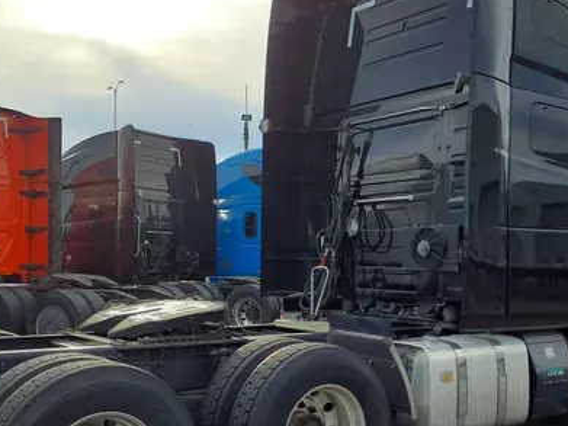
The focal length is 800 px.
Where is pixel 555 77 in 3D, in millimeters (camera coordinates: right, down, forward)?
(2062, -1023, 6054)

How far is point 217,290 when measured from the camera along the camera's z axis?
45.8 feet

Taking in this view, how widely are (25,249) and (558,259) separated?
8.44 m

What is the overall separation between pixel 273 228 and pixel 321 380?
9.65 ft

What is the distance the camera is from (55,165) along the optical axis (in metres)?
11.9

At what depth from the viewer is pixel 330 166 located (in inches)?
276

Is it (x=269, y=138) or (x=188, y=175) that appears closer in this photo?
(x=269, y=138)

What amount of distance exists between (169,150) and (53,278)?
3.57 metres

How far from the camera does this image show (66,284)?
492 inches

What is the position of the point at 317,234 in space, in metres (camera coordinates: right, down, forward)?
(0.30, 0.20, 7.08)

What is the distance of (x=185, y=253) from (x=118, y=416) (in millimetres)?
11238

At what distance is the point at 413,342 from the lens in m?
5.37

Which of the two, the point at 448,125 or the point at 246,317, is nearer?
the point at 448,125

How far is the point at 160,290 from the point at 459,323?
809 cm

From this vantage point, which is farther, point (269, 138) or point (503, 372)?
point (269, 138)

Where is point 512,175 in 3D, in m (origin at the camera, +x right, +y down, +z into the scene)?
(1.62, -0.27, 5.65)

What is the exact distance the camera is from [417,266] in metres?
6.01

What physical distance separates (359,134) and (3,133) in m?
6.82

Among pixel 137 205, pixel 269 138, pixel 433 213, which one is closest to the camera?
pixel 433 213

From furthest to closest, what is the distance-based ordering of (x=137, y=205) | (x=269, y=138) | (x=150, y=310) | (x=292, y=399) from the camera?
(x=137, y=205), (x=269, y=138), (x=150, y=310), (x=292, y=399)

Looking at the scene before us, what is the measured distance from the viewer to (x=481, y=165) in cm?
545

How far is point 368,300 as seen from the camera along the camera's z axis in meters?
6.55

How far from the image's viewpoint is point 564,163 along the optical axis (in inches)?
240
